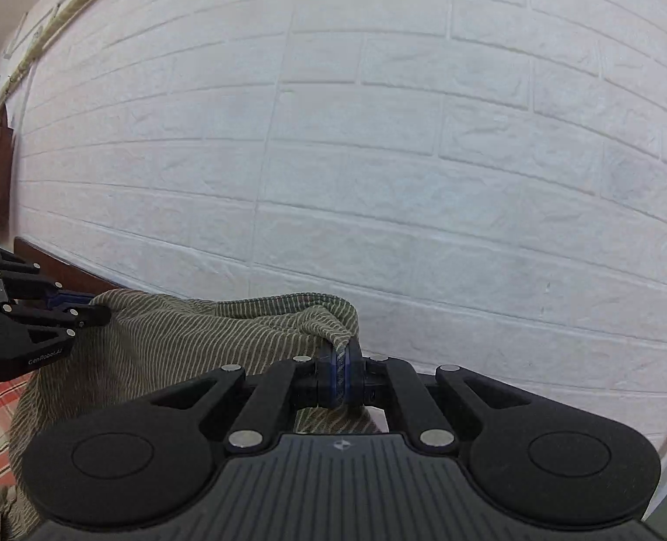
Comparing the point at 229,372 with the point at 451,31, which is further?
the point at 451,31

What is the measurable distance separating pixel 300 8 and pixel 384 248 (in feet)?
1.116

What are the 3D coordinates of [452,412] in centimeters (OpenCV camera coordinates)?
(3.0, 3.6, 7.3)

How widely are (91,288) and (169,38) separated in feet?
1.562

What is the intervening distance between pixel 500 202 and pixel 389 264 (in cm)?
13.6

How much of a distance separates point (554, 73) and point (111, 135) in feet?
2.229

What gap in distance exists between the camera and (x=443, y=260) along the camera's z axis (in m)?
0.325

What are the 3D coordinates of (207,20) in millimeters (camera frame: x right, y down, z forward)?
(-201, -394, 370)

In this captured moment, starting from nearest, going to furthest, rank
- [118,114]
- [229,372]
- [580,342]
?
[229,372], [580,342], [118,114]

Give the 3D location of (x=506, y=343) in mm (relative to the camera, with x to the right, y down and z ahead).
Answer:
(183, 77, 303)

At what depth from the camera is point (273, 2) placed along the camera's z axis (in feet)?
1.100

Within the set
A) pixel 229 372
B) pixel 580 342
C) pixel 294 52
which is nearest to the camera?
pixel 229 372

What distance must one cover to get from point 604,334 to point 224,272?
0.463m

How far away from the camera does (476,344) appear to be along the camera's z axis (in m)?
0.316

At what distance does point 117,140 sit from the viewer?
0.449m

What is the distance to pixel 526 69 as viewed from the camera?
0.853 feet

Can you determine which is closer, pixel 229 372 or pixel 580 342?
pixel 229 372

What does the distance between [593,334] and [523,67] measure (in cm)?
30.1

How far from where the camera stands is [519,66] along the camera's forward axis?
0.262m

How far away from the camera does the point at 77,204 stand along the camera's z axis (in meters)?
0.504

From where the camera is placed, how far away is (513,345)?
0.300 metres

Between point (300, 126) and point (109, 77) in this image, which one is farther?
point (109, 77)

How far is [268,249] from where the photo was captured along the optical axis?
1.268ft
